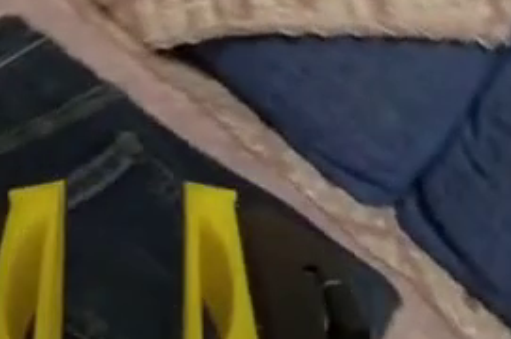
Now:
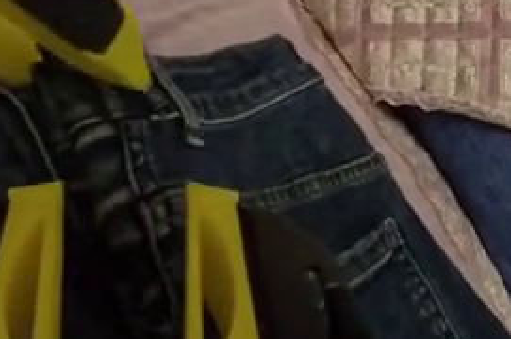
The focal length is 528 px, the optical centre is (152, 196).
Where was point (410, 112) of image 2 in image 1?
[187, 49]
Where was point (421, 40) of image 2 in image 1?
out of view
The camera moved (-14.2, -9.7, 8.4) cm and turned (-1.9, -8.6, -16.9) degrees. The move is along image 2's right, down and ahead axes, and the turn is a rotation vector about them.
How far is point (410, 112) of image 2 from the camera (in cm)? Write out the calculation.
Match in image 1: (187, 49)
Lens distortion: too large to triangulate
Depth ≈ 77.2 cm
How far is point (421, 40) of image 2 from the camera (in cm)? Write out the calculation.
Match in image 1: out of view, so can't triangulate
Depth ≈ 72.2 cm
